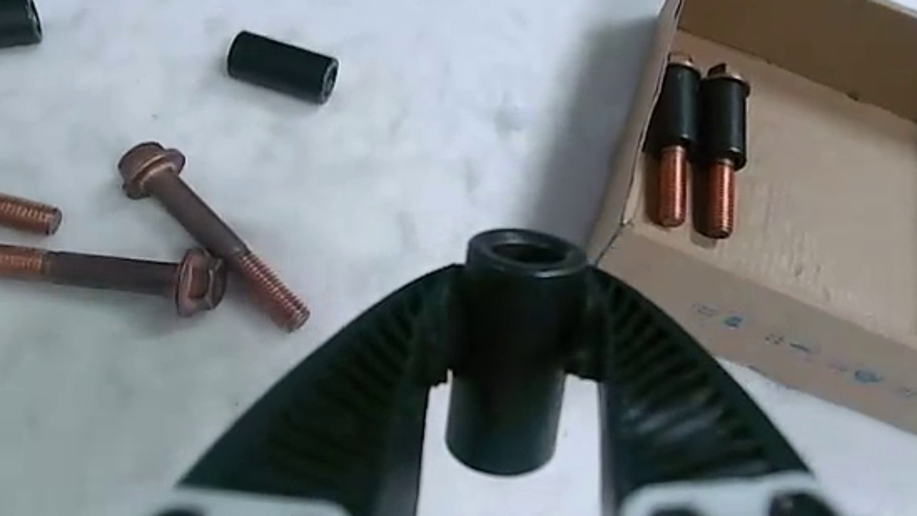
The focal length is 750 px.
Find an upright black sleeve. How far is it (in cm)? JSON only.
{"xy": [516, 353], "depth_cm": 11.6}
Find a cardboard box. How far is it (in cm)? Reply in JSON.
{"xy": [832, 346], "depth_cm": 22.5}
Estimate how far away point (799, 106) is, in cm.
31.8
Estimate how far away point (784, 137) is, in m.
0.306
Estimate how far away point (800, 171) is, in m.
0.299
